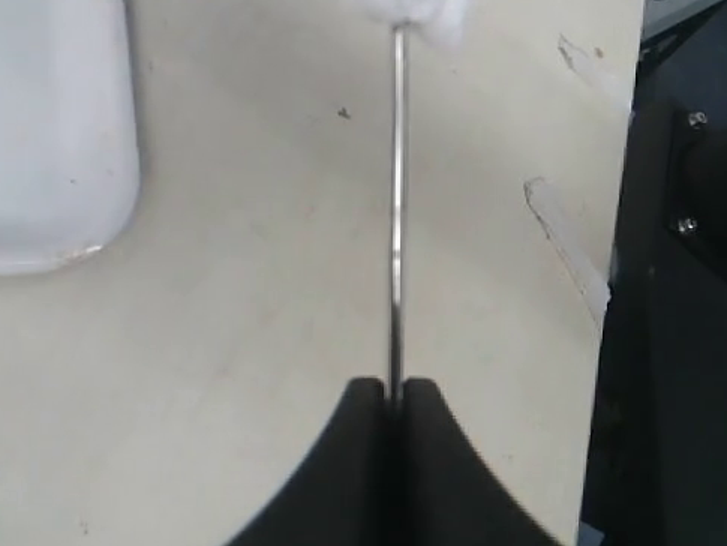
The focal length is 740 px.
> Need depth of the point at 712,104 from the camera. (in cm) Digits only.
206.9
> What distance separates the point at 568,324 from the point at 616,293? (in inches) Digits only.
1.4
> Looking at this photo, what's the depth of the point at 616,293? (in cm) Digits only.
33.6
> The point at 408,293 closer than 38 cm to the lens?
Yes
